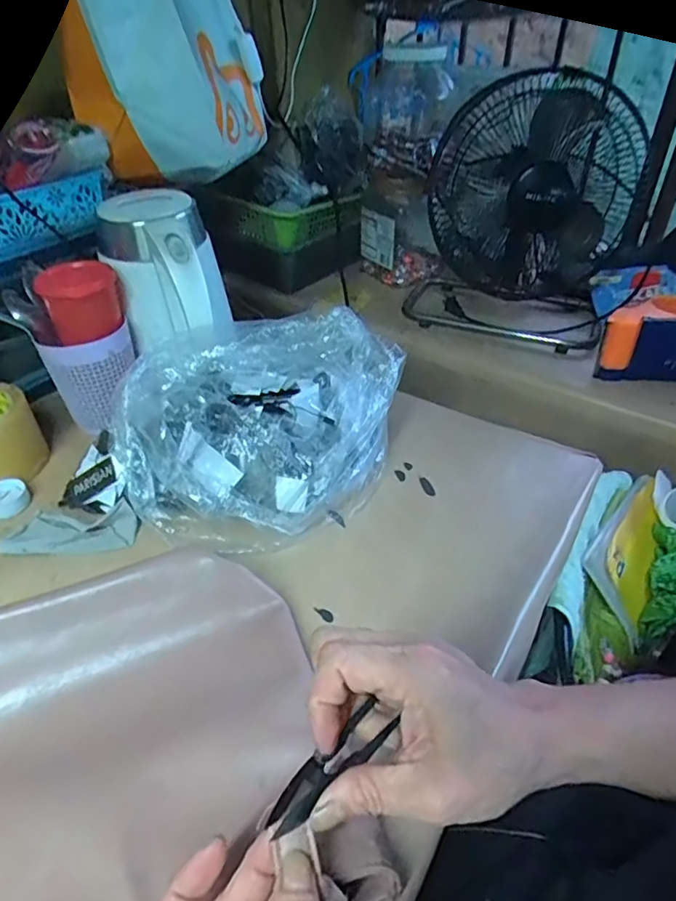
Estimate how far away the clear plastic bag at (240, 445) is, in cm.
54.1
